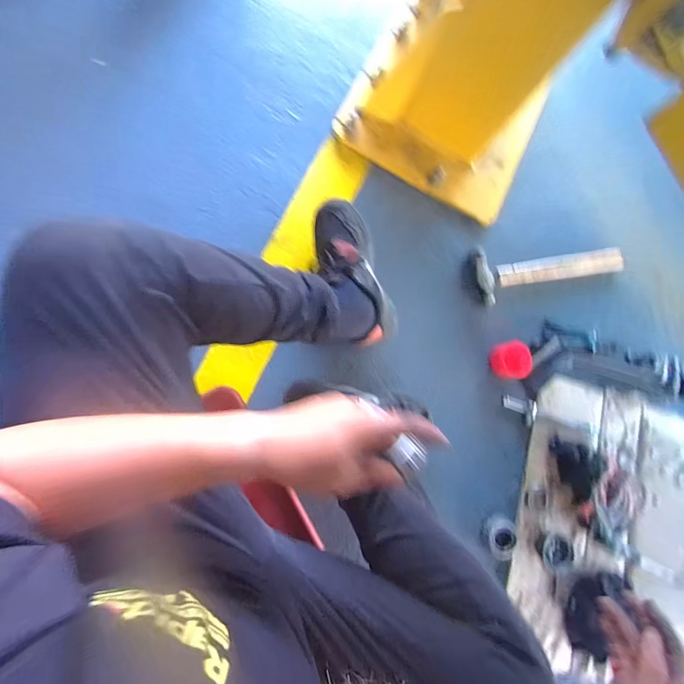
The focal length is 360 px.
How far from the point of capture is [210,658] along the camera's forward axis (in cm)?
20.7

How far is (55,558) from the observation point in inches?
6.65

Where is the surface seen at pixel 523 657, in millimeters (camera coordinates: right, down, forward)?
(204, 355, 408)

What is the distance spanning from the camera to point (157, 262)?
392 millimetres

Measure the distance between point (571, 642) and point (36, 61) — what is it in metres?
1.511

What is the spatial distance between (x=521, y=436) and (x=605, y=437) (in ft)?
0.643

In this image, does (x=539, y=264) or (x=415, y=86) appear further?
(x=539, y=264)

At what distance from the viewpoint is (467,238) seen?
29.72 inches

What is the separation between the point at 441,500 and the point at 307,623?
383mm

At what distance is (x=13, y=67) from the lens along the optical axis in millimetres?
662

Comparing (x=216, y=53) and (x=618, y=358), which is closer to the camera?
(x=216, y=53)

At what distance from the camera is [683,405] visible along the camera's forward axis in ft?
2.655

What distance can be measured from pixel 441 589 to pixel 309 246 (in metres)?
0.578

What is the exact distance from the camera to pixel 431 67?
0.650 m

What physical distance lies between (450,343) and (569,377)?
276 mm

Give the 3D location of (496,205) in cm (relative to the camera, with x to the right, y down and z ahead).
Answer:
(33.4, -29.7, 77.4)

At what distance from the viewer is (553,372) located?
2.510 feet

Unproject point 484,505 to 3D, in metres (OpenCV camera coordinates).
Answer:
(0.283, 0.325, 0.717)

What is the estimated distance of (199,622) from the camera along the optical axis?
221mm

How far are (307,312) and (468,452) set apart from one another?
1.510 feet

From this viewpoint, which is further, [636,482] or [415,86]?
[636,482]
